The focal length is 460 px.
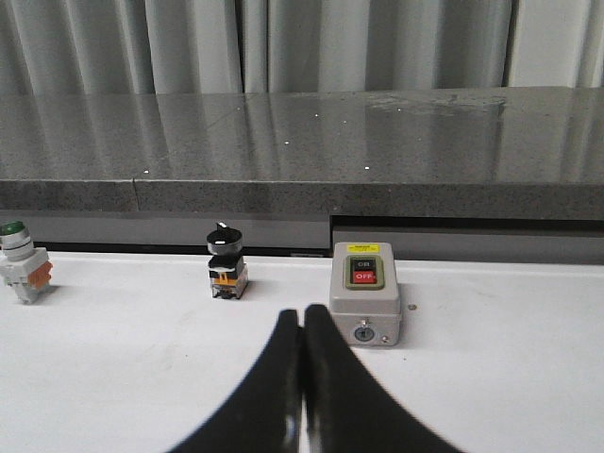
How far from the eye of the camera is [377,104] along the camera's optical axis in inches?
35.93

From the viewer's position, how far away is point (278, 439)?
0.206 feet

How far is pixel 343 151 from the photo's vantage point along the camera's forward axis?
2.002ft

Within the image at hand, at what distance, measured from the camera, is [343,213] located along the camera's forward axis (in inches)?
20.01

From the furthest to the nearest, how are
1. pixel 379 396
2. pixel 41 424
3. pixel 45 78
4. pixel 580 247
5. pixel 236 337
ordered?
pixel 45 78, pixel 580 247, pixel 236 337, pixel 41 424, pixel 379 396

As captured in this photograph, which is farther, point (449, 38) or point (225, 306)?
point (449, 38)

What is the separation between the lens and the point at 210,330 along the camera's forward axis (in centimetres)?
42.7

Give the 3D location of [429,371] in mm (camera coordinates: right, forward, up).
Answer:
(103, 368, -123)

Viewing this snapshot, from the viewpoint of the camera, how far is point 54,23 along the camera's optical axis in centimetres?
114.7

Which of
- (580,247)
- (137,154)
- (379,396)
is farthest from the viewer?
(137,154)

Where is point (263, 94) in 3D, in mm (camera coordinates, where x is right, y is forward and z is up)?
(-80, 1055, 274)

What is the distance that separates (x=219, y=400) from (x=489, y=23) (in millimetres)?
971

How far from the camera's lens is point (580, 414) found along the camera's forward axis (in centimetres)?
32.4

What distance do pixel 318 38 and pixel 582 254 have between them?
2.571ft

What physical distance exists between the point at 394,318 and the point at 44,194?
42.5 cm

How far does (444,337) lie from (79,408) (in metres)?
0.30

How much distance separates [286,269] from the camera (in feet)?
1.71

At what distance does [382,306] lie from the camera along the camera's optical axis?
0.38 m

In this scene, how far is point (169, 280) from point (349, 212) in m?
0.21

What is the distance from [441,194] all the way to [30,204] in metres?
0.47

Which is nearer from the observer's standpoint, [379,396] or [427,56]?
[379,396]

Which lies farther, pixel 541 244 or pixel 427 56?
pixel 427 56

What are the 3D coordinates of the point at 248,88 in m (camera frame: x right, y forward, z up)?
(-0.119, 1.103, 0.301)
